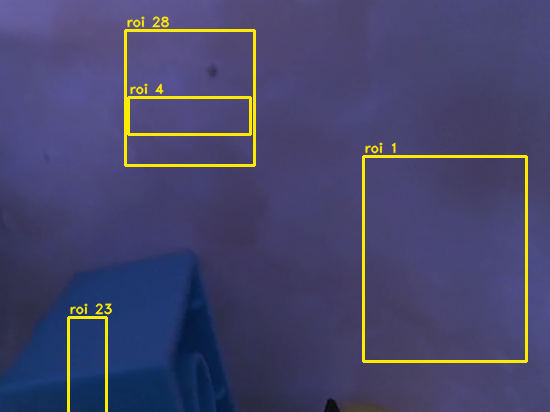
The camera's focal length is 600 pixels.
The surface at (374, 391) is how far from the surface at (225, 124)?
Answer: 4.8cm.
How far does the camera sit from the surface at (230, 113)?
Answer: 8.4cm.
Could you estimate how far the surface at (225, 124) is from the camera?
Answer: 8.4cm.
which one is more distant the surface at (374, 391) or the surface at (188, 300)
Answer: The surface at (374, 391).
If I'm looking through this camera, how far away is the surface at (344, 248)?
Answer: 9.0cm.
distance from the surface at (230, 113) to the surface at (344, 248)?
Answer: 2.6cm.
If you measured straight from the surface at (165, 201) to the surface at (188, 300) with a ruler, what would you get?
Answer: 1.7cm.
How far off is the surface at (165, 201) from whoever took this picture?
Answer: 8.7cm.
